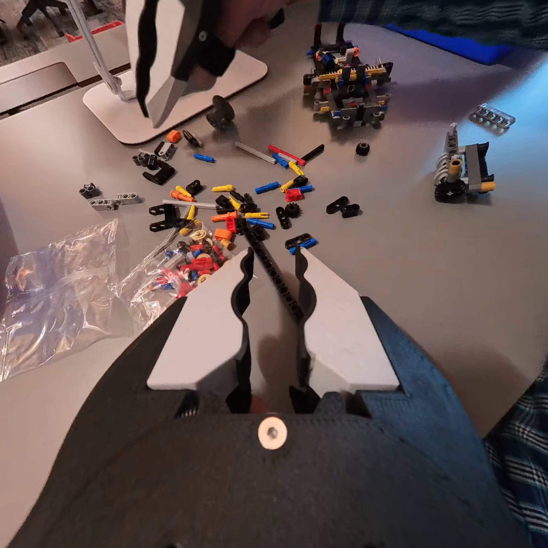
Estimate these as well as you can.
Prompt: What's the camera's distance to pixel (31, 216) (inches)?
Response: It's 9.1 in away.

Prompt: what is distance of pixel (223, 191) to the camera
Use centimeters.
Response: That's 22.9 cm.

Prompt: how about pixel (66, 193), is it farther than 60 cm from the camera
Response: no

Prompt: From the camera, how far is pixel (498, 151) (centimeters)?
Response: That's 22.5 cm.

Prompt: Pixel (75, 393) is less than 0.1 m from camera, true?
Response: no

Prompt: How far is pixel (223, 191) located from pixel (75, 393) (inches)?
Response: Roughly 7.8 in in a straight line.

